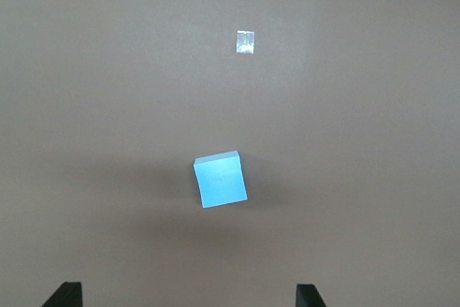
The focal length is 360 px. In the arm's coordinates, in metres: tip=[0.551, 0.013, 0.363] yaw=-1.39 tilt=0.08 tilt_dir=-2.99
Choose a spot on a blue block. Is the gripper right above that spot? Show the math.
Blue block: at (220, 175)
Where the gripper would land: (206, 153)
Error right in the picture: about 0.018 m
Error up in the picture: about -0.022 m
Picture right, in the arm's axes = (cos(yaw), sin(yaw)) = (cos(-1.39), sin(-1.39)) = (0.180, -0.984)
Picture up, in the arm's axes = (-sin(yaw), cos(yaw)) = (0.984, 0.180)
Move = error right * picture right + error up * picture up = 0.018 * (0.180, -0.984) + (-0.022) * (0.984, 0.180) = (-0.018, -0.022) m
Target = tip + move = (0.551, 0.013) + (-0.018, -0.022) = (0.533, -0.009) m
Distance to move = sqrt((-0.018)^2 + (-0.022)^2) = 0.028 m
Lined up (within 0.02 m)? 0.028 >= 0.02, so no
